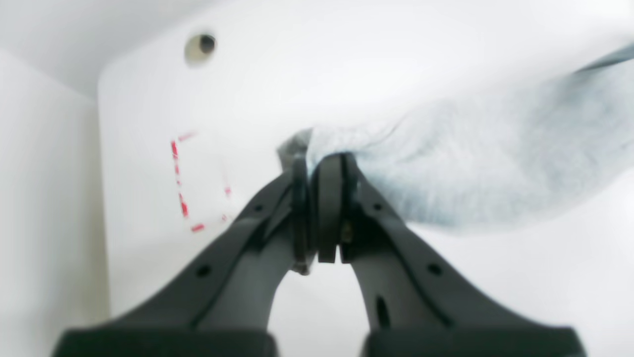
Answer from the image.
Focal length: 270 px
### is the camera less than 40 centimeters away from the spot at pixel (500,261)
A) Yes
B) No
A

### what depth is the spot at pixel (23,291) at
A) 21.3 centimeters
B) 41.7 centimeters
B

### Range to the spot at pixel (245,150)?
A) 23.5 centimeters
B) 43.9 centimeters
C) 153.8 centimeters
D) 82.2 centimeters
B

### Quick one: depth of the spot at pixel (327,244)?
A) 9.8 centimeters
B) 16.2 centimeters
A

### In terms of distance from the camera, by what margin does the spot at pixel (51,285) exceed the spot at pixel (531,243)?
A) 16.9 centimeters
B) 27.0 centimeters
A

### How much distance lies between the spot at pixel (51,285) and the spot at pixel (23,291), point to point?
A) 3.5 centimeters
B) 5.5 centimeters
A

